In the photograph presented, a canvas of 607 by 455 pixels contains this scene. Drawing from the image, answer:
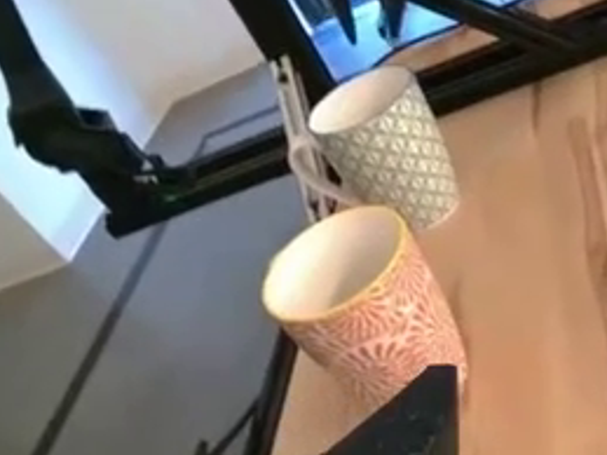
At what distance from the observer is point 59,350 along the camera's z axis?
107.73 inches

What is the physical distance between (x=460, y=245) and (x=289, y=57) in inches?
10.28

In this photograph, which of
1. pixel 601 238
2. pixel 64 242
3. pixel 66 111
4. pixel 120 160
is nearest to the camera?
pixel 601 238

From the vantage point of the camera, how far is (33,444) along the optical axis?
236.2 cm

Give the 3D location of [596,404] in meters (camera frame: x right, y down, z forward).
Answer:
(0.151, 0.092, 0.369)

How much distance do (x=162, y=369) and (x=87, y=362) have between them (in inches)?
14.87

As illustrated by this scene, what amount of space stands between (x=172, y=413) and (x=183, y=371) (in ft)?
0.520

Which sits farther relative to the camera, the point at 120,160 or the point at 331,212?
the point at 120,160

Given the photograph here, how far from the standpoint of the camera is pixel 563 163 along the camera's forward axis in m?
0.546

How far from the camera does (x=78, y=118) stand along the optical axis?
2.515 ft

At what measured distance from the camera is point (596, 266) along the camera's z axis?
44.5 cm

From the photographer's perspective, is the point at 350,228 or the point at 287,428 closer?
the point at 350,228

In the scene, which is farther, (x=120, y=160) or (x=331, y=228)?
(x=120, y=160)

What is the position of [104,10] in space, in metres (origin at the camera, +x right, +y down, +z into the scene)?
(-0.851, -0.962, 3.725)

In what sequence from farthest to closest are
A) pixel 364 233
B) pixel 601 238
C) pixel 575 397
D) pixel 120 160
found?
pixel 120 160 → pixel 601 238 → pixel 364 233 → pixel 575 397

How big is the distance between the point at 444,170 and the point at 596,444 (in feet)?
0.851

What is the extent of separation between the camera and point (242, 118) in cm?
338.1

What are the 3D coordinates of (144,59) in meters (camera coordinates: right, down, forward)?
(-0.706, -0.775, 3.838)

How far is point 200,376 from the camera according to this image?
7.136ft

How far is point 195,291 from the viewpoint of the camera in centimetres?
255.7

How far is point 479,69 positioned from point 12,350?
2574 mm

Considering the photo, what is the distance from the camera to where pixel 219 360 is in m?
2.186

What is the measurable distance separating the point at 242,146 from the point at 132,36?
3.141 meters
